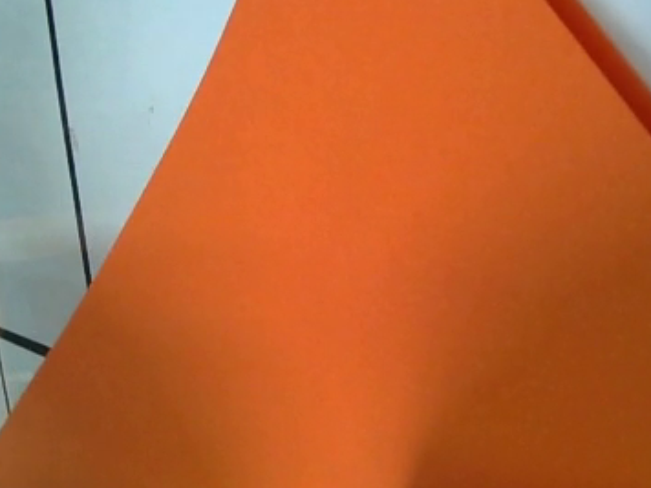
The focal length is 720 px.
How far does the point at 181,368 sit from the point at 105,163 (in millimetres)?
48

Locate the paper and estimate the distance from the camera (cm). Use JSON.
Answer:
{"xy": [439, 271], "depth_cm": 8.2}

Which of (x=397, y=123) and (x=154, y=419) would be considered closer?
(x=397, y=123)

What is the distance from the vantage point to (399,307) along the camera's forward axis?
0.288 feet

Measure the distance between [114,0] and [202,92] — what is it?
1.47 inches

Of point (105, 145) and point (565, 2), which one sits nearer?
point (565, 2)

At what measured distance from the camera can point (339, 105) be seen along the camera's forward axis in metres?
0.09

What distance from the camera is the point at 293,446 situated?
0.11 metres

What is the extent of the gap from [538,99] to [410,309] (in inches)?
1.17

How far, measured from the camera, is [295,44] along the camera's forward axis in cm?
9.7

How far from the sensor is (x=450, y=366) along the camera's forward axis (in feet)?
0.27

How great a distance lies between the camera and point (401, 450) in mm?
91

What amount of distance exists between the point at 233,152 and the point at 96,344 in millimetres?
80

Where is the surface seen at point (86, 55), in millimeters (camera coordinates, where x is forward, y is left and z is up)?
(155, 49, 38)

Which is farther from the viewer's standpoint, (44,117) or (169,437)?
(44,117)

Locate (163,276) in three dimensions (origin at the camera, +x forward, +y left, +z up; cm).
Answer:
(13.7, 3.0, -0.6)

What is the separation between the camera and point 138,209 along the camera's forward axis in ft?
0.47

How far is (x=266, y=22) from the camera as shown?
0.334ft
